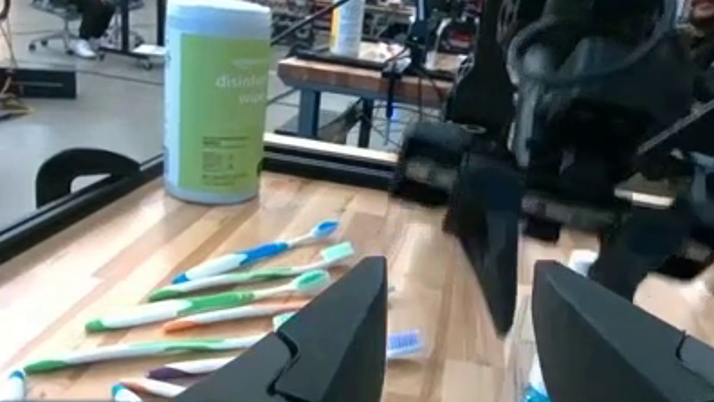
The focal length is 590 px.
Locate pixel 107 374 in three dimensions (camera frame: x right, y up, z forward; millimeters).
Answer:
(-188, -131, 459)

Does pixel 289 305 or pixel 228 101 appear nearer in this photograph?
pixel 289 305

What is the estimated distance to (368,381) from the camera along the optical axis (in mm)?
84

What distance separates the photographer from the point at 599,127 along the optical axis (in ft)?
1.013

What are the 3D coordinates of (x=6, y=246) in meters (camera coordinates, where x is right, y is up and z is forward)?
(-0.331, -0.043, 0.580)

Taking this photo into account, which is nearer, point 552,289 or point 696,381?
point 696,381

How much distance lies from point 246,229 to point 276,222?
40mm

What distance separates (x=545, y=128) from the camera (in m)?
0.317

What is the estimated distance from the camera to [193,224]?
0.680 metres

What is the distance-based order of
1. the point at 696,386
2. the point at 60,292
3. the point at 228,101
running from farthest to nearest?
the point at 228,101
the point at 60,292
the point at 696,386

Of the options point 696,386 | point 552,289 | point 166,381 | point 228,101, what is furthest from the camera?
point 228,101

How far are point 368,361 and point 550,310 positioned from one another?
0.032 metres

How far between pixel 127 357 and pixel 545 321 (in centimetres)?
45.1

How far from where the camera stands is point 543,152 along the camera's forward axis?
0.322 m

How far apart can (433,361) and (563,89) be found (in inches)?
10.62

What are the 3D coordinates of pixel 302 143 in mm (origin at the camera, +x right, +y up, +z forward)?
(-83, 90, 919)

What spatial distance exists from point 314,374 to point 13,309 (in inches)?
21.02

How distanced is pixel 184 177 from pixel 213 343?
28.1 centimetres

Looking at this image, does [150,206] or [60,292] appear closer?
[60,292]

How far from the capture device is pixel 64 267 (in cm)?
57.5

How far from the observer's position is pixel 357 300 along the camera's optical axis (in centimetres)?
8.6

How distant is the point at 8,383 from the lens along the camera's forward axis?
1.414 ft

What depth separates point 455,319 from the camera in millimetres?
548
